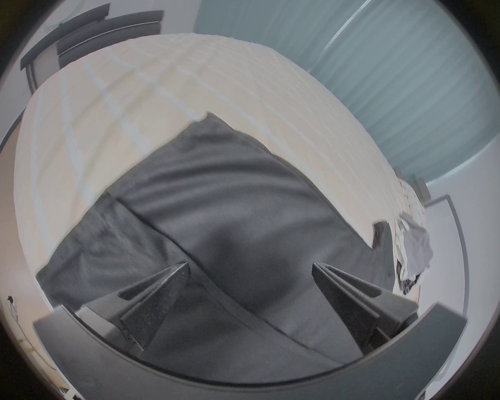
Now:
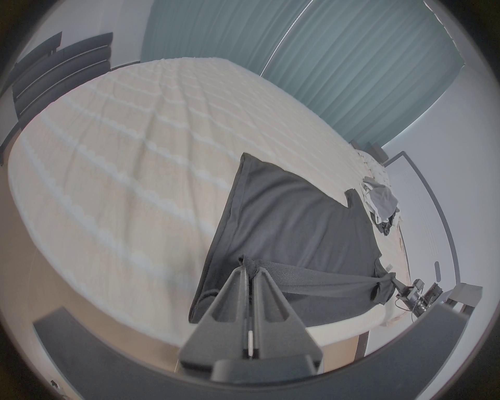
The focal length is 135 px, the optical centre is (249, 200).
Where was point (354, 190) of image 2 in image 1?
[387, 224]
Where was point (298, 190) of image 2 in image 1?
[287, 192]
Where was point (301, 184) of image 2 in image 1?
[296, 184]
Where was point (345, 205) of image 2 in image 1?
[369, 243]
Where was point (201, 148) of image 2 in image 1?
[152, 102]
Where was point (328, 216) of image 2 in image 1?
[332, 253]
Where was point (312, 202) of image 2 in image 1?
[309, 221]
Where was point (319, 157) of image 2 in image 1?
[349, 163]
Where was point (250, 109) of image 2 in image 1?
[264, 83]
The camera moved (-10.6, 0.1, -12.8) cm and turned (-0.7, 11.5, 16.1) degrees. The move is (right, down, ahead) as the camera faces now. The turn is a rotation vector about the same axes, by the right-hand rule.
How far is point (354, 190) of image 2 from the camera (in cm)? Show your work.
In image 1: (387, 224)
Lens distortion: too large to triangulate
Depth by eye ≈ 45.4 cm
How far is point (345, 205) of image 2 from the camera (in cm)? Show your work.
In image 1: (369, 243)
Lens distortion: too large to triangulate
Depth by eye ≈ 40.4 cm
